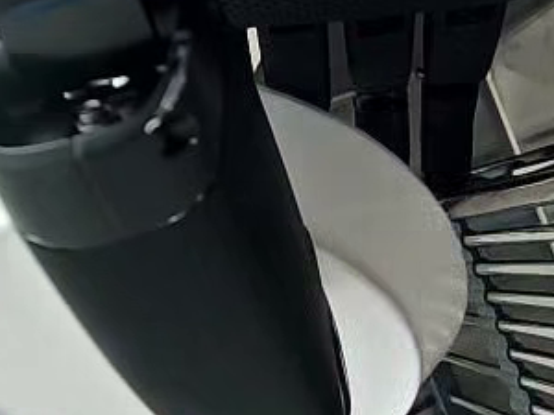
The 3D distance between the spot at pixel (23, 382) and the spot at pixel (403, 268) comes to 9.9 centimetres.
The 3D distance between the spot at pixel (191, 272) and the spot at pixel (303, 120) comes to 6.4 centimetres.
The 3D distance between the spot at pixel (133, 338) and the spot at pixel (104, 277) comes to 1.0 centimetres.
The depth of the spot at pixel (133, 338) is 6.6 centimetres.
